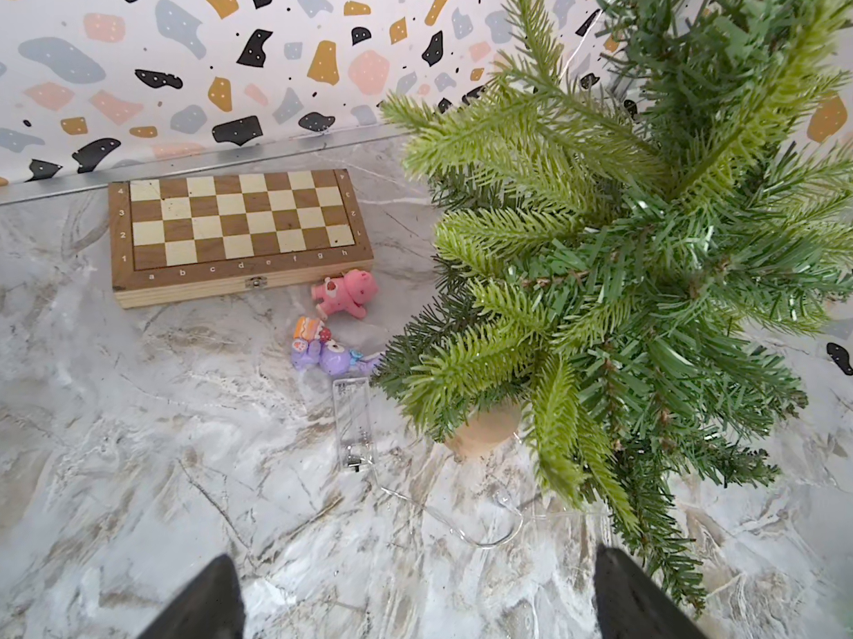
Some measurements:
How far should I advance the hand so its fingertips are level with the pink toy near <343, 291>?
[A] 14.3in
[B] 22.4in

A

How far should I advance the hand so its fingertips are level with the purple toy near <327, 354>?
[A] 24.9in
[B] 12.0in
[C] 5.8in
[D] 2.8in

B

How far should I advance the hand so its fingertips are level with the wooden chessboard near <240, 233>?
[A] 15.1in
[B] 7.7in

A

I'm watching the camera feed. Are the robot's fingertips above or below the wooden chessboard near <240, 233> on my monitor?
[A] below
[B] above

A

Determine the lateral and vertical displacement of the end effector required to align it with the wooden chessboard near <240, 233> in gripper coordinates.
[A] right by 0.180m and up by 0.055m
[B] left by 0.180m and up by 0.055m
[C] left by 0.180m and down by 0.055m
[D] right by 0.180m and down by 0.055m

C

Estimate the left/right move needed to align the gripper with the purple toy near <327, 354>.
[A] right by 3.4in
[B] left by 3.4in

B

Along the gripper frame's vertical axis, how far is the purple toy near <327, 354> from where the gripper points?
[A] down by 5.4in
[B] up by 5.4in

A

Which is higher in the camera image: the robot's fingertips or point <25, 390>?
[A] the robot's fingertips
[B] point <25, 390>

B

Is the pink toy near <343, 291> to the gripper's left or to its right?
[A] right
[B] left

B

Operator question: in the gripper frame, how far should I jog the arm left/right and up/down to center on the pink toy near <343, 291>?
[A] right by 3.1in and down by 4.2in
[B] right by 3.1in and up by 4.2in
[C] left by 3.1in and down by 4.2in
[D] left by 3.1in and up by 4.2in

C

